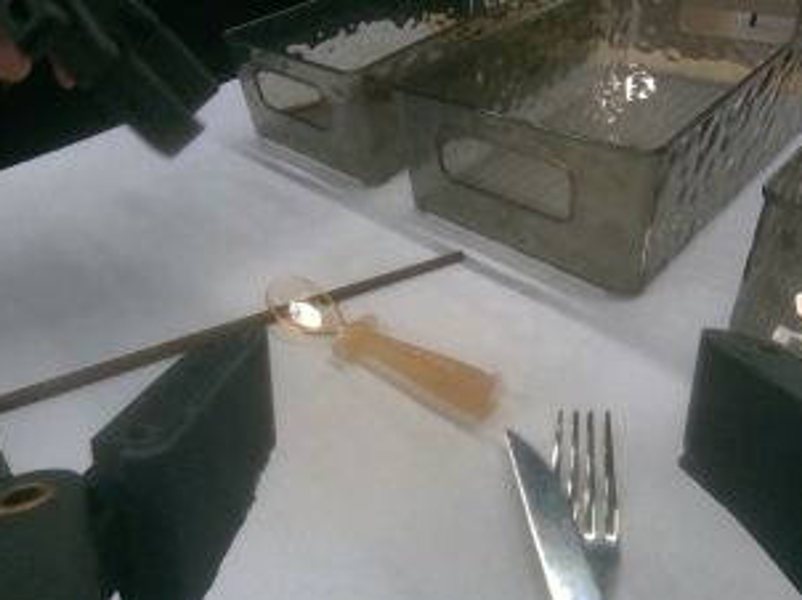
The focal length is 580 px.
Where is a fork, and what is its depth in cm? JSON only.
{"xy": [585, 484], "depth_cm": 20.8}
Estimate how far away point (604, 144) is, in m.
0.230
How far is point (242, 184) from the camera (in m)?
0.407
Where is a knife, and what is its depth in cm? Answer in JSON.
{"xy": [537, 500], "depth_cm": 20.0}
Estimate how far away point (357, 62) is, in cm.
50.1
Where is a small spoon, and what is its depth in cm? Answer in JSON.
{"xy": [444, 383], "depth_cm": 24.1}
